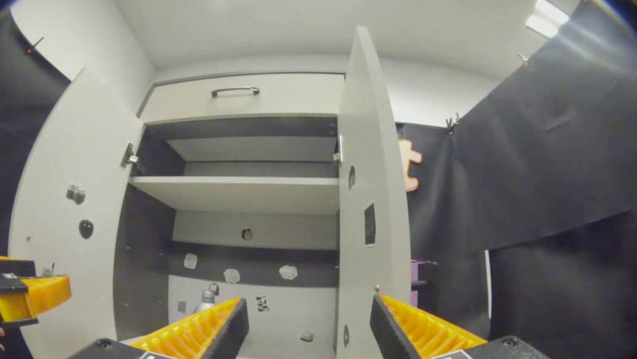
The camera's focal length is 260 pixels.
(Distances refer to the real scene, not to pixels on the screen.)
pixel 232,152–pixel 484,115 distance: 39.5 inches
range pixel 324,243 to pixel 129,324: 22.2 inches
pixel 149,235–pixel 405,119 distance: 55.3 inches
